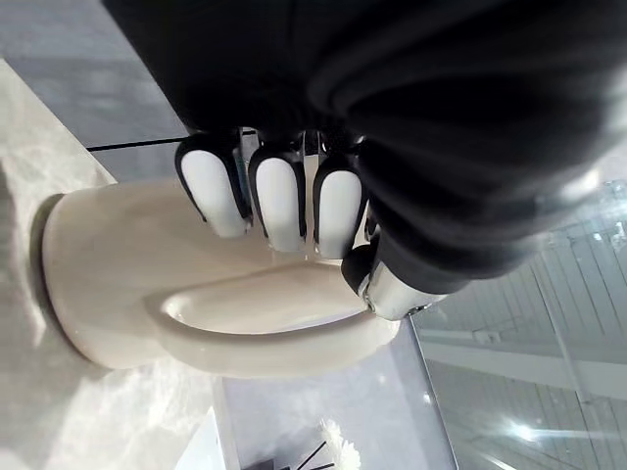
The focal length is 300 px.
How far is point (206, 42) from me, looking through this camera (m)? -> 0.061 m
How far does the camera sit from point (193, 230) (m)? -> 0.130 m
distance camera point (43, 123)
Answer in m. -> 0.140 m
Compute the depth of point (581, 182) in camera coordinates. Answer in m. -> 0.059 m
